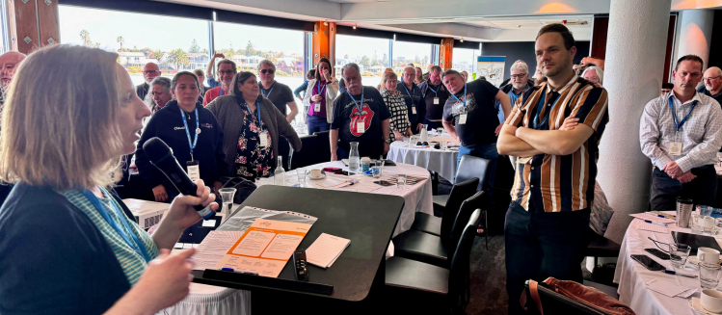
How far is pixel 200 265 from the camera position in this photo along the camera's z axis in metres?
1.16

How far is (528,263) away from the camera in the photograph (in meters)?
2.13

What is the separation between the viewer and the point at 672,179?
10.3 feet

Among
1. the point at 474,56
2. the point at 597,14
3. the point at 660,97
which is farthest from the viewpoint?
the point at 474,56

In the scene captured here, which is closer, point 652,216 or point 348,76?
point 652,216

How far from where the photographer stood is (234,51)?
9.29 meters

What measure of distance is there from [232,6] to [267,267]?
8.12 meters

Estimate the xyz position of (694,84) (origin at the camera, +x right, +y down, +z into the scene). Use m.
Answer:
(2.40, -0.53, 3.05)

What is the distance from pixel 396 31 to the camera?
12.9 m

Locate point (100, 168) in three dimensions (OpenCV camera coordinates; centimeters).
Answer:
(-53, 2, 86)

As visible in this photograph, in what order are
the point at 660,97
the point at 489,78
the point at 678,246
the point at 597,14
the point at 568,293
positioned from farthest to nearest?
the point at 489,78, the point at 597,14, the point at 660,97, the point at 678,246, the point at 568,293

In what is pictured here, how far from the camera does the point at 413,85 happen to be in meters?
7.54

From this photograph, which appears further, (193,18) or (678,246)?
(193,18)

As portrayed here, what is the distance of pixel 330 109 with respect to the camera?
22.2ft

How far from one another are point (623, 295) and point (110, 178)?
2014 millimetres

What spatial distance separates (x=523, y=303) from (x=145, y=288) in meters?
1.19

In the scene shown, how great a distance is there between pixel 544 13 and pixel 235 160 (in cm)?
734

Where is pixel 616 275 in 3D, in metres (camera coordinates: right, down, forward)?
(1.38, 0.63, 2.28)

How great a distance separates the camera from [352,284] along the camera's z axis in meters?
1.05

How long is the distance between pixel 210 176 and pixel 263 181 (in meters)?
0.40

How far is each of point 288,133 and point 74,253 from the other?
3.13 metres

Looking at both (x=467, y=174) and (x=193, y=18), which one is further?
(x=193, y=18)

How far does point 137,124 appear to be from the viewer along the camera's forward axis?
0.94 meters
